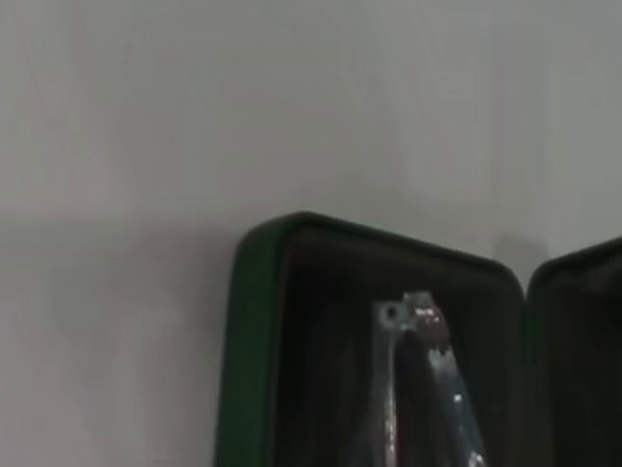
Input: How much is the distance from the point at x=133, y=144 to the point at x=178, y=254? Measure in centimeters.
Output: Around 2.2 cm
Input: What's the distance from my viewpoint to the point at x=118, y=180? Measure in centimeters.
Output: Around 20.0 cm
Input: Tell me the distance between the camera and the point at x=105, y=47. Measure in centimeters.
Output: Around 20.3 cm
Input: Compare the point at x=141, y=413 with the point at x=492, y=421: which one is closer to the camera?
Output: The point at x=141, y=413
